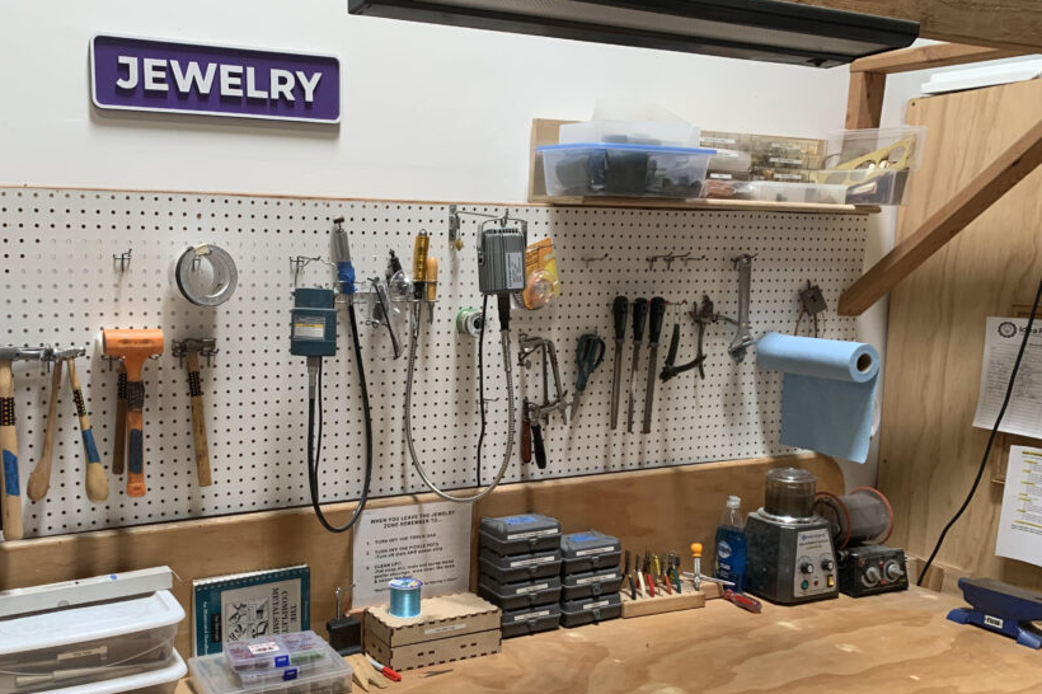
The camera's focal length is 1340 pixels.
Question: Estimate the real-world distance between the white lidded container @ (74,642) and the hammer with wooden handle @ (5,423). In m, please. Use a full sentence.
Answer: A string stretched from the white lidded container @ (74,642) to the hammer with wooden handle @ (5,423) would measure 0.35 metres.

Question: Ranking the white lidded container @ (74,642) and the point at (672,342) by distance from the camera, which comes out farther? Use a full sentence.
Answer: Looking at the white lidded container @ (74,642) and the point at (672,342), the one further back is the point at (672,342).

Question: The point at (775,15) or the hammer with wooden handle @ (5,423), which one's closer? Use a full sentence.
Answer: Weighing the hammer with wooden handle @ (5,423) against the point at (775,15) for camera distance, the nearer is the point at (775,15).

